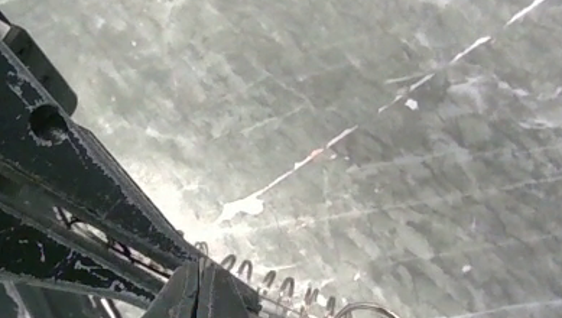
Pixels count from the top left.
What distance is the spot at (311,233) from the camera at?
42.6 cm

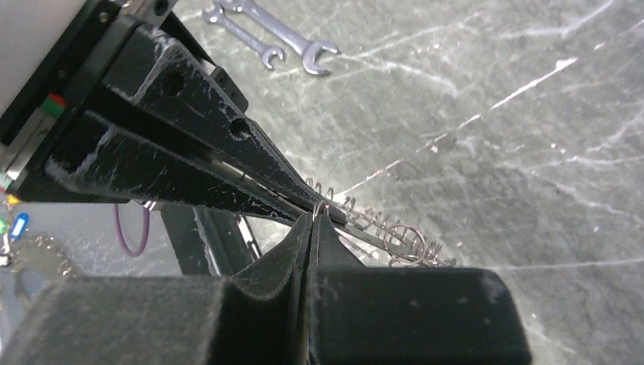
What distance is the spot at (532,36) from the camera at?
37.0 cm

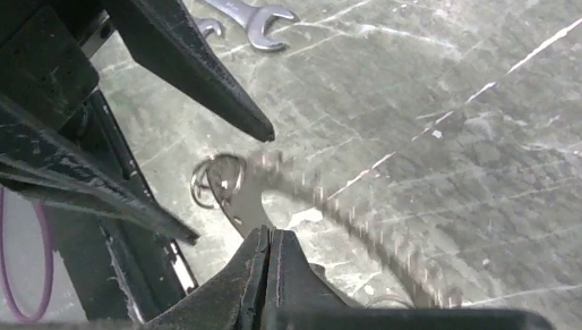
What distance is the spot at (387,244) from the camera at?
40.8 cm

